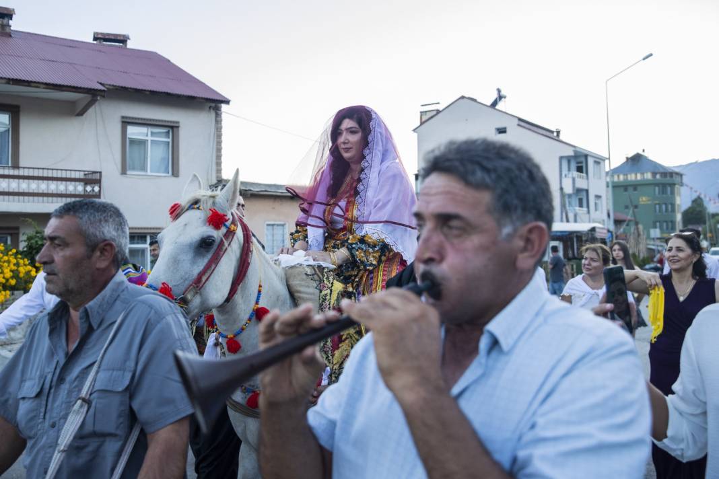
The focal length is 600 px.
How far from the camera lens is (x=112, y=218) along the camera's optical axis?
303 centimetres

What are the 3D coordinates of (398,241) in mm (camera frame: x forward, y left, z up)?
(4379, -286, -12)

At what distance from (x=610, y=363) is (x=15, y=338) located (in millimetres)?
9813

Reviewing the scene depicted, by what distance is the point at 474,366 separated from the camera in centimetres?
159

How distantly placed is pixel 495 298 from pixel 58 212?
2.25 meters

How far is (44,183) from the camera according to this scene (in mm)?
18750

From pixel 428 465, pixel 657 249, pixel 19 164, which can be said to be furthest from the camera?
pixel 657 249

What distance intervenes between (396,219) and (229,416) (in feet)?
5.96

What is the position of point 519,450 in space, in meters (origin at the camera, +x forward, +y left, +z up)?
(1.46, -0.39, -0.51)

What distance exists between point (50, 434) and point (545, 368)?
2185 mm

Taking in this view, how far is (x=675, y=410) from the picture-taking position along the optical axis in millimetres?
2742

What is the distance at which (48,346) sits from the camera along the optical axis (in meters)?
2.83

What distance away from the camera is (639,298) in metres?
12.6

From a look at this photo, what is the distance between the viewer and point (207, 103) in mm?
21922

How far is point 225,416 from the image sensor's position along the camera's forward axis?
4.51m

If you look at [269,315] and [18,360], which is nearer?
[269,315]

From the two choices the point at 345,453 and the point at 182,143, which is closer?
the point at 345,453

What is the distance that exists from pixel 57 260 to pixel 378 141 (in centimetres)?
252

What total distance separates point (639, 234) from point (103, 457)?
142 ft

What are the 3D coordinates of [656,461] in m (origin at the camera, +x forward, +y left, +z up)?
(4.61, -2.27, -1.70)

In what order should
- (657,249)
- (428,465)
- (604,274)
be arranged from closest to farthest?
(428,465) → (604,274) → (657,249)

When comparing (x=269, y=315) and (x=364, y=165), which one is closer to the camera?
(x=269, y=315)

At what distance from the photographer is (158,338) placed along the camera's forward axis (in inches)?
106
